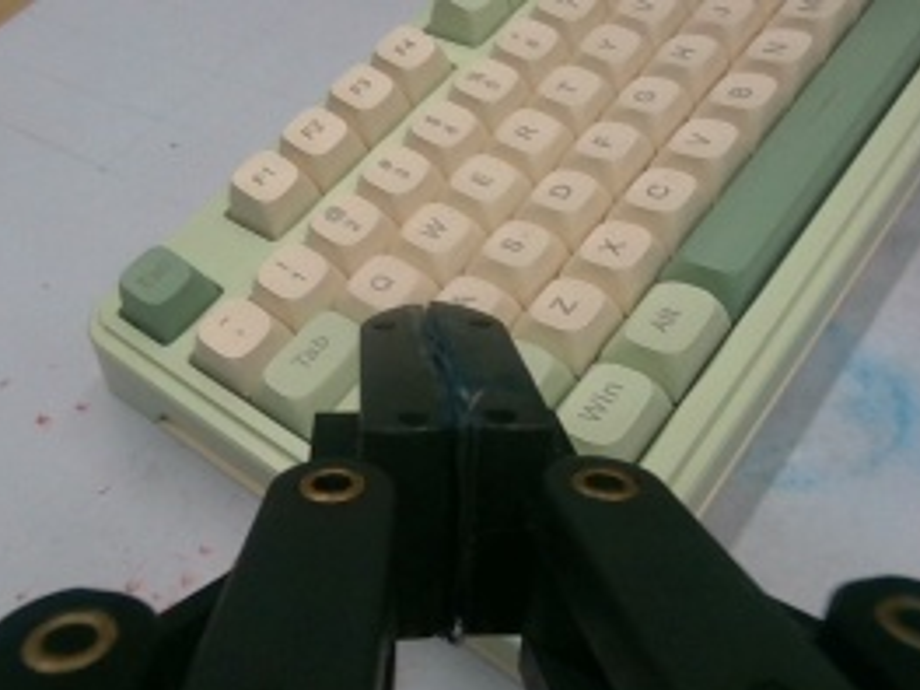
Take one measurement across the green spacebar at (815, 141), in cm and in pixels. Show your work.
Physical span ≈ 1.6 cm
Opposite edges: (786, 119), (844, 163)
Apparent span = √((844 − 786)² + (163 − 119)²) = 73 px
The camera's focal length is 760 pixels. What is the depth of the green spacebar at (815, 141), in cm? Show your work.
Depth = focal length × physical span ÷ apparent span = 760 × 1.6 ÷ 73 = 16.7 cm
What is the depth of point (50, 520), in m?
0.193
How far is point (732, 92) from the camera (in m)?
0.179
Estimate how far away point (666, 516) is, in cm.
7.5
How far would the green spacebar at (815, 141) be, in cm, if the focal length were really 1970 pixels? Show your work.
Depth = focal length × physical span ÷ apparent span = 1970 × 1.6 ÷ 73 = 43.2 cm
